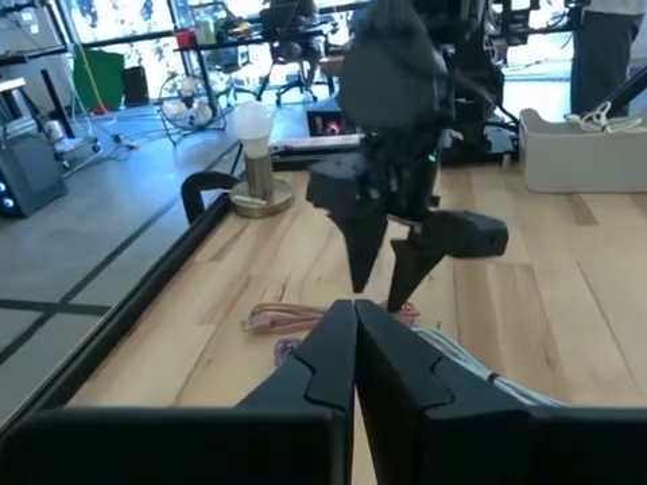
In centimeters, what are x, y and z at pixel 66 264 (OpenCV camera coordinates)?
(-145.9, 12.7, 244.0)

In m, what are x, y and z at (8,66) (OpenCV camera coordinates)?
(-2.554, -1.427, 3.477)

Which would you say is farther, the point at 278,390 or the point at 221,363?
the point at 221,363

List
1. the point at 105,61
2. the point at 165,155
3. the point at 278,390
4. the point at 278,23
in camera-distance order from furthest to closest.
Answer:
the point at 105,61 > the point at 165,155 > the point at 278,23 > the point at 278,390

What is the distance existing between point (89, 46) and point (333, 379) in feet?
17.608

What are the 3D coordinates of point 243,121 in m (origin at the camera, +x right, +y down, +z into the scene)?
(-0.110, -0.165, 0.597)

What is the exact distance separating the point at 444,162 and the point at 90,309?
6.221 ft

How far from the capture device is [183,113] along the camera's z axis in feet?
14.613

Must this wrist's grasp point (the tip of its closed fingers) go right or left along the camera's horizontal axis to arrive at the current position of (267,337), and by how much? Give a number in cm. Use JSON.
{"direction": "left", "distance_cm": 6.1}

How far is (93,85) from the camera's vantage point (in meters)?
4.601

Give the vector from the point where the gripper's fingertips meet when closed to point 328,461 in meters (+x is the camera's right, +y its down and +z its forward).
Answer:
(-0.008, -0.002, -0.073)

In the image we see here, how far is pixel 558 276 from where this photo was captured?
1.425 ft

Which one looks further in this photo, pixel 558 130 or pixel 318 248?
pixel 558 130

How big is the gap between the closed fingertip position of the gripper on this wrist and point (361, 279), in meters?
0.301

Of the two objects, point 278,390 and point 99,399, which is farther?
point 99,399

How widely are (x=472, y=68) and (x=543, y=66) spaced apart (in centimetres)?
315.7

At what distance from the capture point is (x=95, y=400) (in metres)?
0.366

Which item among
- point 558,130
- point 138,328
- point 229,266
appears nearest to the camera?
point 138,328

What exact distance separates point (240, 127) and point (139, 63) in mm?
4788

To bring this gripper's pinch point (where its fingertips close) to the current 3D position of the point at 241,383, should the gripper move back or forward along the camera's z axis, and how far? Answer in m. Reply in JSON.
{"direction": "forward", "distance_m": 0.256}

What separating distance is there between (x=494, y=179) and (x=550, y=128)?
11.7 centimetres

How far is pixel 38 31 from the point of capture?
3.935 metres

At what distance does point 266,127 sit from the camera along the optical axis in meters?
0.606

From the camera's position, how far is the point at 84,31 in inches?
173.92

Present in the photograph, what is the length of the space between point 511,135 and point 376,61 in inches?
20.64

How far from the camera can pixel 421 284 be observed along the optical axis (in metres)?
0.451

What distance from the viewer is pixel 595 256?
45.5 cm
